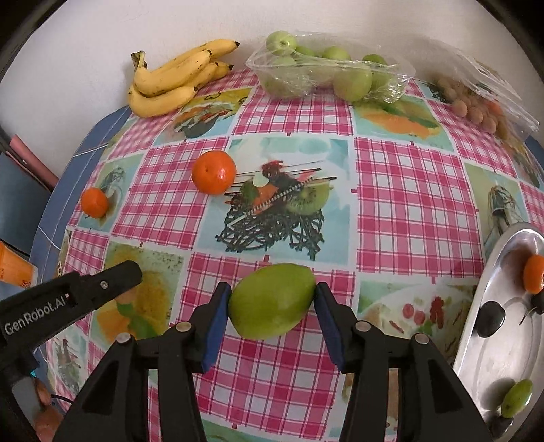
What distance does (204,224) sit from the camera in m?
0.166

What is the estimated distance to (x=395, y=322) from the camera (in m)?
0.110

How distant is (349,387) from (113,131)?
1.822 feet

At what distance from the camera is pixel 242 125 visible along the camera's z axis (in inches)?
8.04

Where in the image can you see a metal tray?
(503,340)

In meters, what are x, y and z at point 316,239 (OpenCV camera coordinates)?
(0.031, 0.004, 0.143)

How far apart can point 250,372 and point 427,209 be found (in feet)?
0.584

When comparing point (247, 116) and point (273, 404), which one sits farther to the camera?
point (247, 116)

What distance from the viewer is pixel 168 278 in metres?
0.153

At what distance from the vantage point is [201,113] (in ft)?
0.783

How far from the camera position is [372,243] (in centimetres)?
13.3

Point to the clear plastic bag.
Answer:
[391,82]

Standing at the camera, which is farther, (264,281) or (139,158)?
(139,158)

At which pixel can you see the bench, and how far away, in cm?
(408, 190), 14.0 cm

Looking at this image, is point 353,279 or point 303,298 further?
point 353,279

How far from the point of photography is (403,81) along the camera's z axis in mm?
138

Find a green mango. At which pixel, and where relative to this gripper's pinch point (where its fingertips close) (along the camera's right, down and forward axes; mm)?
(272,301), offset (0, -4, -33)

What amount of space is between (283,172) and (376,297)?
12.1 centimetres

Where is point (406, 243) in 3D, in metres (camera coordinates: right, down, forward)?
(0.098, 0.007, 0.128)

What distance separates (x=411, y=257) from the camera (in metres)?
0.123

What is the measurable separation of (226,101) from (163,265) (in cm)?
22.5
